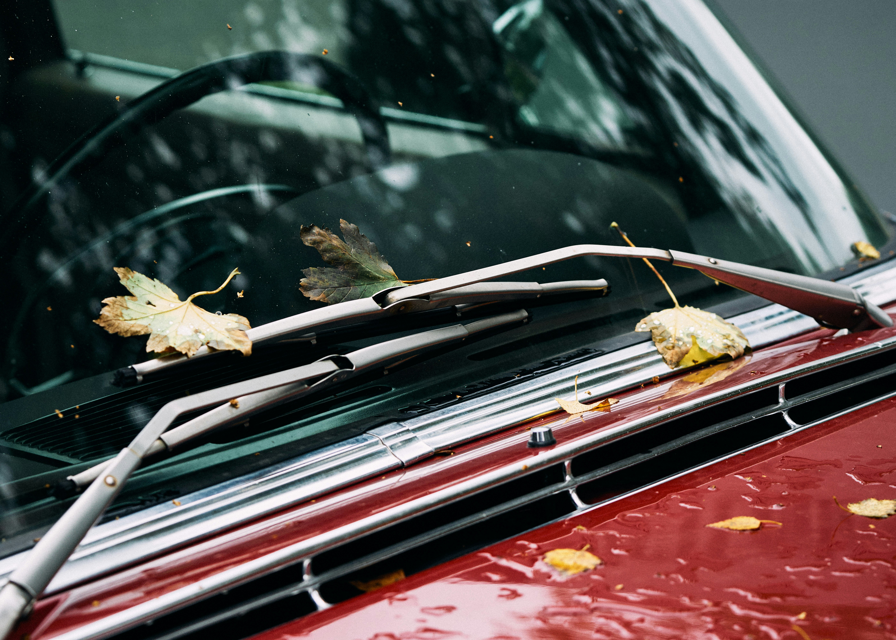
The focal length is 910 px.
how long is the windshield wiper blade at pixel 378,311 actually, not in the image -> 372 millimetres
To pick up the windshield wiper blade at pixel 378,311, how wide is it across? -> 19 millimetres
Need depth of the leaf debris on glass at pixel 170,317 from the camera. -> 679 millimetres
